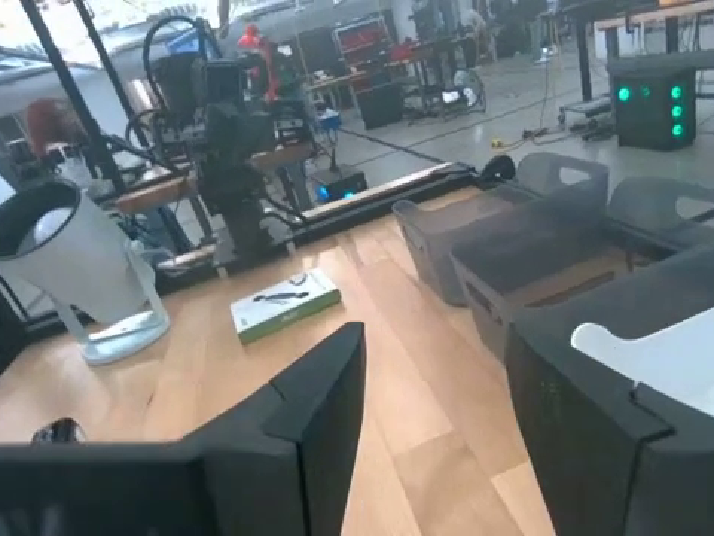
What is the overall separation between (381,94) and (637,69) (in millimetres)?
1946

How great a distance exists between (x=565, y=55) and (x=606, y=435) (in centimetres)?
428.4

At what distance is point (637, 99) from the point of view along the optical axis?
2923 mm

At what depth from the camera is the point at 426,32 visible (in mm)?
3900

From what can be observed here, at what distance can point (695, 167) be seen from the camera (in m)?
2.50

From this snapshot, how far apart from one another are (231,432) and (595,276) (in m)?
0.43

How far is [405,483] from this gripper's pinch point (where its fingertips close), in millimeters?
209

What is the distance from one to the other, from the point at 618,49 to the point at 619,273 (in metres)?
3.56

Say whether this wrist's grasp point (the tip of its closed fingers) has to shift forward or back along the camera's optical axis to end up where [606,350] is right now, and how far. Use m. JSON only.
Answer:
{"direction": "forward", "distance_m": 0.131}

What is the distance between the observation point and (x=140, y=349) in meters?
0.58

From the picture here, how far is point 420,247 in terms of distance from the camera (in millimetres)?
468

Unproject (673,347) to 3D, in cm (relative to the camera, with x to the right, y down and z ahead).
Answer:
(17.6, 4.4, 25.3)

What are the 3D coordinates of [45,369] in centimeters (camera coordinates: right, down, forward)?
(-37.9, 12.5, 62.1)

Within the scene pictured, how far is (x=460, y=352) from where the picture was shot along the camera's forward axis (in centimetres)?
38.5

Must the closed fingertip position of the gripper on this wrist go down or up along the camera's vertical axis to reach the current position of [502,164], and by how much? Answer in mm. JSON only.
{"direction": "up", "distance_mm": 173}

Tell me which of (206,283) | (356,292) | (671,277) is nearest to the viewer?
(671,277)

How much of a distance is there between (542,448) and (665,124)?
343.8cm

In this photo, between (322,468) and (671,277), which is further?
(671,277)

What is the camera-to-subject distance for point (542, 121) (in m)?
3.51

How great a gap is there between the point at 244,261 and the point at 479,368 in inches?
18.04

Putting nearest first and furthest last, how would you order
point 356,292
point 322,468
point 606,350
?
point 322,468
point 606,350
point 356,292

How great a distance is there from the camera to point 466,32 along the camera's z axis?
389.0 centimetres

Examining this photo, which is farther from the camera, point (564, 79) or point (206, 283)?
point (564, 79)

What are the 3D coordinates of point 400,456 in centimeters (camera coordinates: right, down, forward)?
(2.8, 11.9, 30.5)

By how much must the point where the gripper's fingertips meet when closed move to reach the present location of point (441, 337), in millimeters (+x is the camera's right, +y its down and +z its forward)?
(53, 41, 306)

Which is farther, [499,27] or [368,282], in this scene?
[499,27]

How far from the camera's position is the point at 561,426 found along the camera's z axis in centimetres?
7.7
